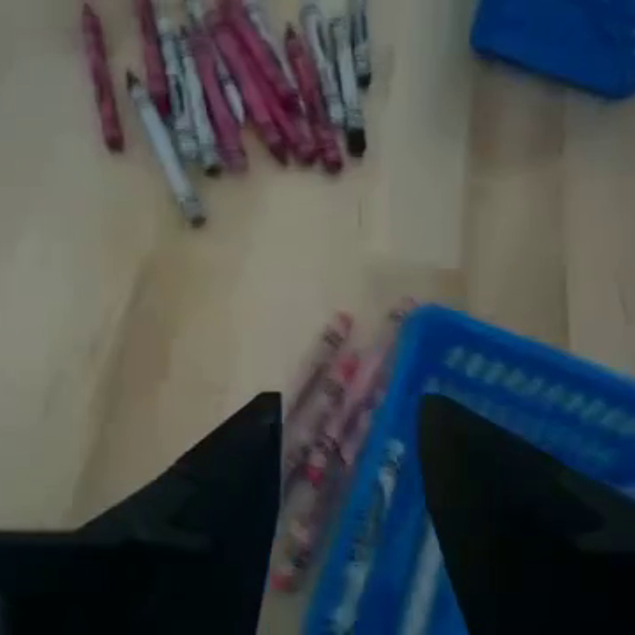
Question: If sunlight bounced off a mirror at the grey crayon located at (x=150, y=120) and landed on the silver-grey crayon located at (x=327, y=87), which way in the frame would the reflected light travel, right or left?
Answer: right

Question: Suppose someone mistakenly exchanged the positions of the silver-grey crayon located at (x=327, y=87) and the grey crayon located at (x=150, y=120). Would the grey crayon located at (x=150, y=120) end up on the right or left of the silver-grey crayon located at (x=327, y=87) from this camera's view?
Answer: right

